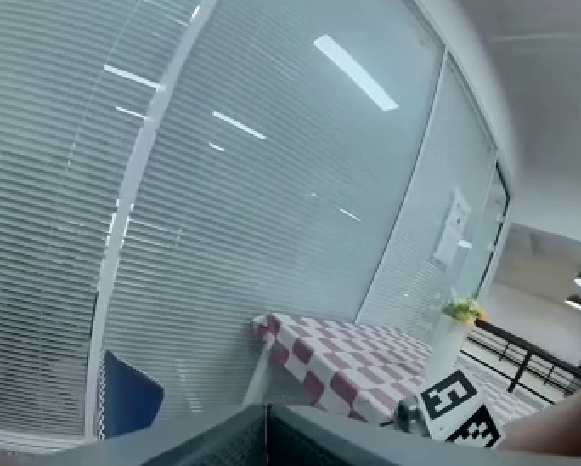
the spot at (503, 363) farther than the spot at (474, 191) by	0.751 m
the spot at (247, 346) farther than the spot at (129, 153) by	0.313 m
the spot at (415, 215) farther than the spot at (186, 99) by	0.711 m
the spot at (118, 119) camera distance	0.594 m
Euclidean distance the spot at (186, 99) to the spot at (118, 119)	0.198 m
